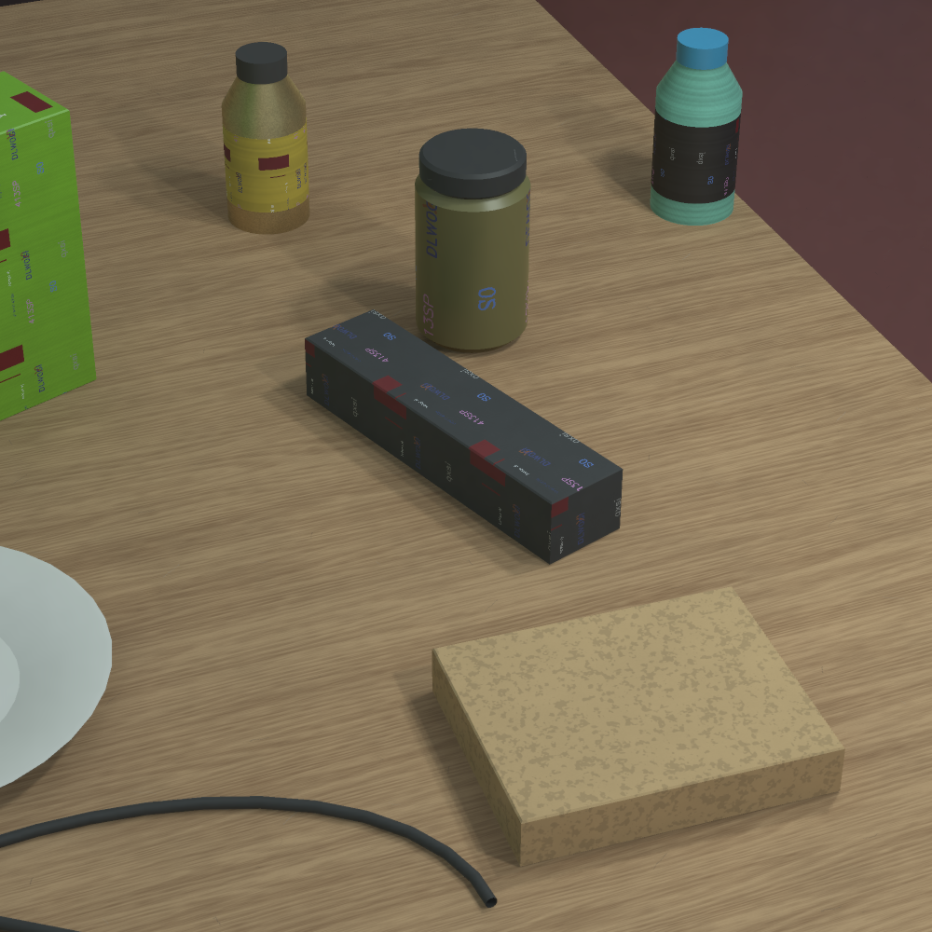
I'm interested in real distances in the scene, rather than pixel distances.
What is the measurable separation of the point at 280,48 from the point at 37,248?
0.785 feet

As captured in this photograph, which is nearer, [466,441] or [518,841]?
[518,841]

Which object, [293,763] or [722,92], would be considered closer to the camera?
[293,763]

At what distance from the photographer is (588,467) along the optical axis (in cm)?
115.9

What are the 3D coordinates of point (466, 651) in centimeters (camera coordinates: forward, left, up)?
(106.1, 0.0, -8.3)

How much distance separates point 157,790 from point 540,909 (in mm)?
177

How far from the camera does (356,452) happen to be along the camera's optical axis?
123.6 cm

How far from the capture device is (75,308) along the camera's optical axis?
125.9 cm

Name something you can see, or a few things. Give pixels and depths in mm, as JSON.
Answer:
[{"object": "jar", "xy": [472, 239], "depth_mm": 1268}]

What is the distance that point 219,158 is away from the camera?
1.50m

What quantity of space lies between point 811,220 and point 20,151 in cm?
186.5

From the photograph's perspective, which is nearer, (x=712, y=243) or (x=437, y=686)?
(x=437, y=686)

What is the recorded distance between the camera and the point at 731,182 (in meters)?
1.43

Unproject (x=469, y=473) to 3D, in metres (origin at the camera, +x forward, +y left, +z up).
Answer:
(1.182, -0.002, -0.004)

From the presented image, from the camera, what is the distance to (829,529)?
1182mm

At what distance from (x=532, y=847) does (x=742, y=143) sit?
7.295ft

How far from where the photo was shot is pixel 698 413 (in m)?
1.27

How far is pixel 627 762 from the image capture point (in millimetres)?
1001
